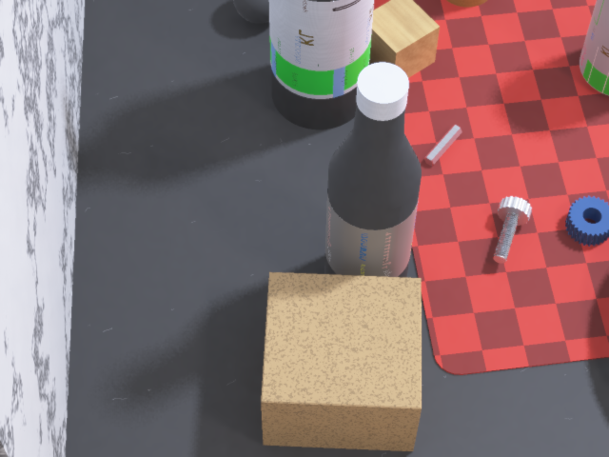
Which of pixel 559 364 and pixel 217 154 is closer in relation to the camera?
pixel 559 364

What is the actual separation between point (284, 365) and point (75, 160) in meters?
0.264

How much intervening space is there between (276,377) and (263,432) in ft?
0.175

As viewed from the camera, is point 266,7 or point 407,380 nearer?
point 407,380

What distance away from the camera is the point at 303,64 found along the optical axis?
3.234 feet

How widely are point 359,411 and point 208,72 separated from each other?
13.60 inches

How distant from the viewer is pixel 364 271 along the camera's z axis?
0.916m

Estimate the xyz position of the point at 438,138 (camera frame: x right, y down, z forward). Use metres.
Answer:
(0.104, -0.070, 1.046)

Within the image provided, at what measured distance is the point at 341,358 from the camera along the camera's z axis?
0.869m

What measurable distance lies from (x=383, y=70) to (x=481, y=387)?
262 millimetres

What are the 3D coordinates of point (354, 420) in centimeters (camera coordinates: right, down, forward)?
(3.2, 12.4, 87.2)

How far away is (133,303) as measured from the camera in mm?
971

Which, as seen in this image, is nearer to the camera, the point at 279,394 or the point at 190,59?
the point at 279,394

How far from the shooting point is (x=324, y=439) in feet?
2.955

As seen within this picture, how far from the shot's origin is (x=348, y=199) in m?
0.851

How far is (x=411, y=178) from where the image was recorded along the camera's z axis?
849 mm

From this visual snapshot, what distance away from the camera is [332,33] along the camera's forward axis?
0.954 metres
